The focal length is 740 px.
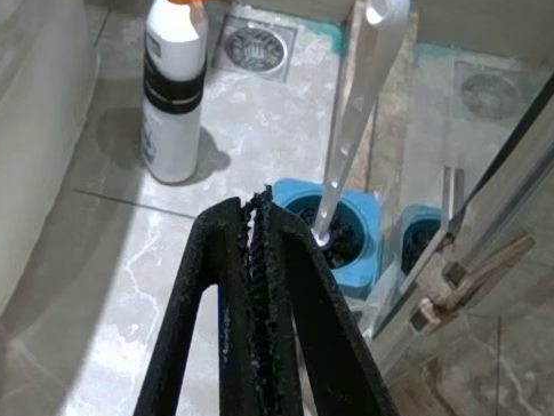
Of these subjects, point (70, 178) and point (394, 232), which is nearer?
point (394, 232)

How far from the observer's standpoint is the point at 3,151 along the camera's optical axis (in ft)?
2.079

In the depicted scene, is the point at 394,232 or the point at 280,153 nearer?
the point at 394,232

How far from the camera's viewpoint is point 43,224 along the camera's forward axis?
78.6cm

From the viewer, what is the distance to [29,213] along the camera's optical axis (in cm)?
72.9

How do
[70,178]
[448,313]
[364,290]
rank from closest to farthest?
[448,313] < [364,290] < [70,178]

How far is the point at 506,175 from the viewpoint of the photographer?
0.405 meters

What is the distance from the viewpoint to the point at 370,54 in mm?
466

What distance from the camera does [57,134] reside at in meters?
0.779

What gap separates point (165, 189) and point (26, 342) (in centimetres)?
23.6

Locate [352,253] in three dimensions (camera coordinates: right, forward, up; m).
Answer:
(0.060, 0.641, -0.039)

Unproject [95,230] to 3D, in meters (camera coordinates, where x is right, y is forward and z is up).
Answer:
(-0.204, 0.793, -0.024)

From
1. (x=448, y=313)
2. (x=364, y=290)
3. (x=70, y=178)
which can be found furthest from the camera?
(x=70, y=178)

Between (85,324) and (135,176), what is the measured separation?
0.191 metres

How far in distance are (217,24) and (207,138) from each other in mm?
189

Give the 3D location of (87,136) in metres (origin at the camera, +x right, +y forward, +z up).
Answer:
(-0.228, 0.856, 0.085)

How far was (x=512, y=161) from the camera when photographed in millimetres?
395

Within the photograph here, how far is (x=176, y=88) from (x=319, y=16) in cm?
36.6

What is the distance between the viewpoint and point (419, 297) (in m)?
0.511

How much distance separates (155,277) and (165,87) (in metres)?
0.201

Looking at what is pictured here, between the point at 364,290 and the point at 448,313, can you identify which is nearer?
the point at 448,313

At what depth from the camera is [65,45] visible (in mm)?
767

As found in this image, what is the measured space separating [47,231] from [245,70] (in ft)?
1.122
